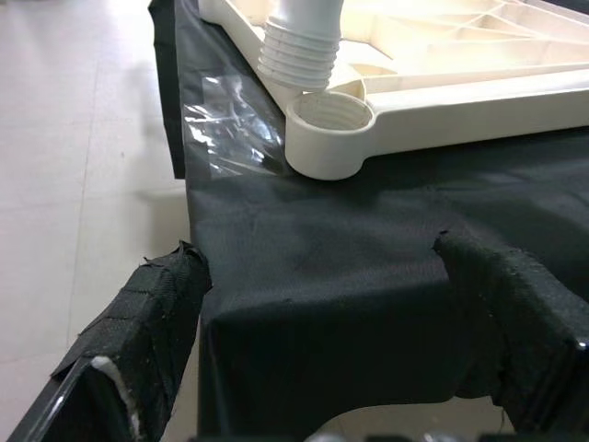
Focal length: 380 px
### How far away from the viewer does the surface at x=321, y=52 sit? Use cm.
22.3 centimeters

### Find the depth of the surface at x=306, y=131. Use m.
0.228 meters

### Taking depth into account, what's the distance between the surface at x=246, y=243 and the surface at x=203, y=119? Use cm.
14.1 centimeters

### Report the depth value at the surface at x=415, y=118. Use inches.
9.7 inches

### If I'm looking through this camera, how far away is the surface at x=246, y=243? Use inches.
8.2 inches

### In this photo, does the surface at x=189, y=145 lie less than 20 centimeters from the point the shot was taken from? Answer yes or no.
no

